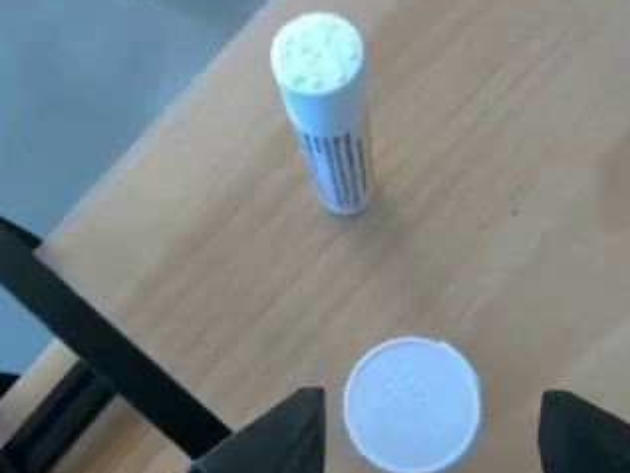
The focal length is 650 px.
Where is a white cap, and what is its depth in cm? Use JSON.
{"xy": [410, 406], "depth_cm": 12.3}
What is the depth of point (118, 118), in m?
1.289
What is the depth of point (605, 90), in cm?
19.7
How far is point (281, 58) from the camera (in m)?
0.128
